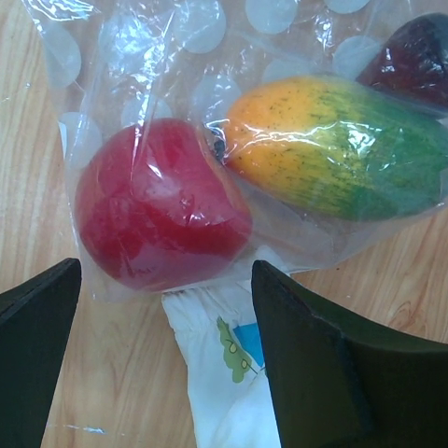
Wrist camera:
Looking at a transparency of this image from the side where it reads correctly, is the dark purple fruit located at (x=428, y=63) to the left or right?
Right
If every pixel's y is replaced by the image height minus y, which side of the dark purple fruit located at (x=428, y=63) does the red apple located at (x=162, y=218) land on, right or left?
Left
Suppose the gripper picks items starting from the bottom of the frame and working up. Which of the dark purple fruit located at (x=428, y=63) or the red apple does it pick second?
The dark purple fruit
